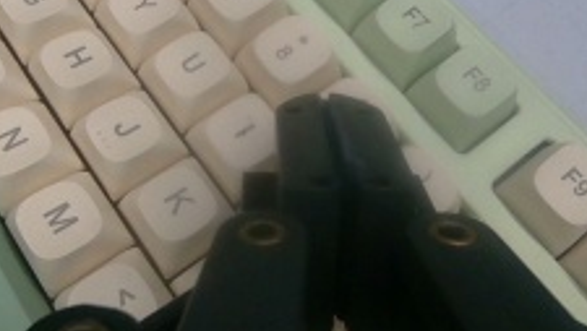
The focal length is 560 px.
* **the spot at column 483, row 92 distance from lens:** 11.8 cm
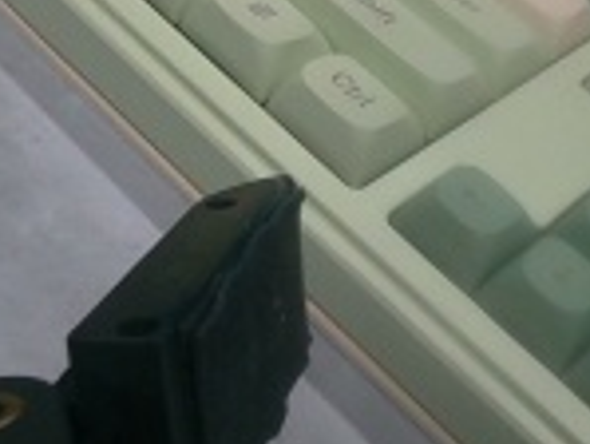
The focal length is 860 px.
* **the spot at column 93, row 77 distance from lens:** 16.7 cm
